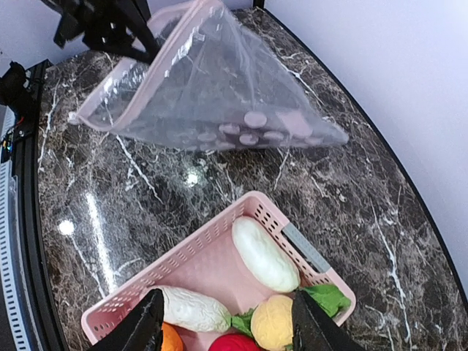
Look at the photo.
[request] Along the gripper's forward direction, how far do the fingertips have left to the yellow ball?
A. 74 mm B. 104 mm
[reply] B. 104 mm
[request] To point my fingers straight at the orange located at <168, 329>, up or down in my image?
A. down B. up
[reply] A. down
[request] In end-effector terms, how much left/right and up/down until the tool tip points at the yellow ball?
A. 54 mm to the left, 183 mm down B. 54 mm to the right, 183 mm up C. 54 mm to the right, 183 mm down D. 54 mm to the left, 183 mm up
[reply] C. 54 mm to the right, 183 mm down
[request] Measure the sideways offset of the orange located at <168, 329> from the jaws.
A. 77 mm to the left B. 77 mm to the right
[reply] A. 77 mm to the left
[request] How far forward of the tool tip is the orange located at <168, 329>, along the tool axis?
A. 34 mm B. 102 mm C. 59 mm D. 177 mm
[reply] B. 102 mm
